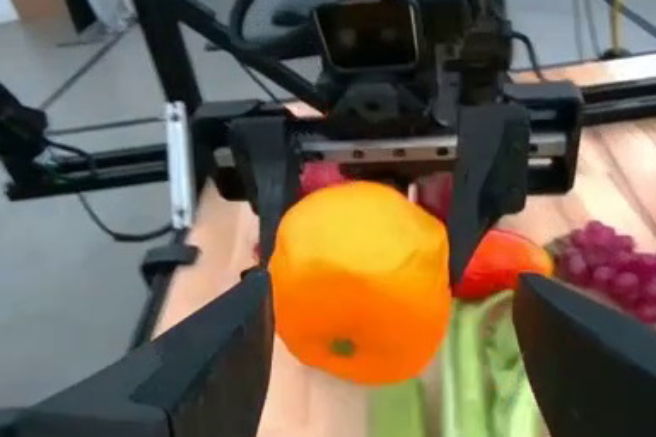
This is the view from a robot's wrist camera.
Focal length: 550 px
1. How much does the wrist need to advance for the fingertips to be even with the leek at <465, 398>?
20.4cm
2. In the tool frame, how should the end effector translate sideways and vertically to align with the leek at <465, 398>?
right by 6.7cm, then down by 20.1cm
